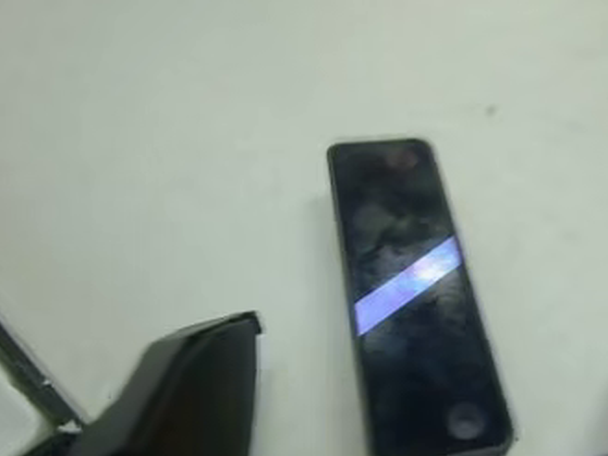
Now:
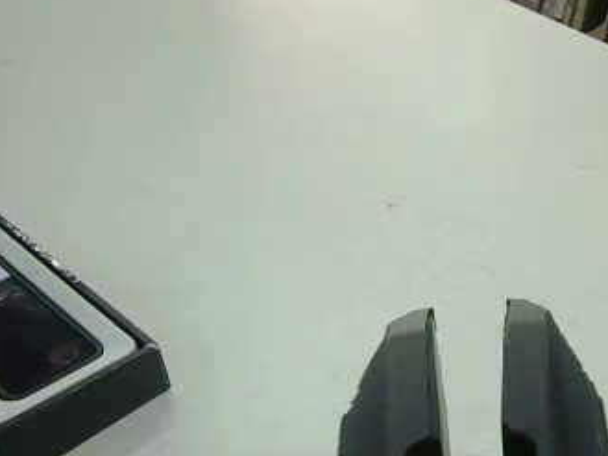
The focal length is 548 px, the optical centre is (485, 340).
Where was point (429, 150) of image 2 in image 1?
[543, 11]
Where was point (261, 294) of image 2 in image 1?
[286, 277]
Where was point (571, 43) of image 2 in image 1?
out of view
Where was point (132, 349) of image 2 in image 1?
[31, 437]
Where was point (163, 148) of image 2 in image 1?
[153, 32]
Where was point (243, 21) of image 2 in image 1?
out of view
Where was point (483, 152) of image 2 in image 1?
out of view
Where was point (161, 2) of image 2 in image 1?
out of view
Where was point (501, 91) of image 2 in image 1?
out of view
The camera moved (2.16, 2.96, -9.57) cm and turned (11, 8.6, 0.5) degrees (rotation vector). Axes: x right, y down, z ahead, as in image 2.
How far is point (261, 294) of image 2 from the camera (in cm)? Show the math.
Match in image 1: (286, 277)
Lens distortion: small
With the camera's turn undone = (286, 277) rotated by (-11, -8.6, -0.5) degrees = (187, 384)
Disparity in y = 384 - 294 = 90 px
Pixels from centre = 384 - 340 = 44 px
Depth = (focal length * move down - pixels from centre * move ahead) / disparity = (548 * 2.96 - 44 * (-9.57)) / 90 = (1622.08 - (-421.08)) / 90 = 2043.16 / 90 = 22.7 cm
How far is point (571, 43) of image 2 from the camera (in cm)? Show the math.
Match in image 1: out of view, so can't triangulate
Depth ≈ 53.9 cm
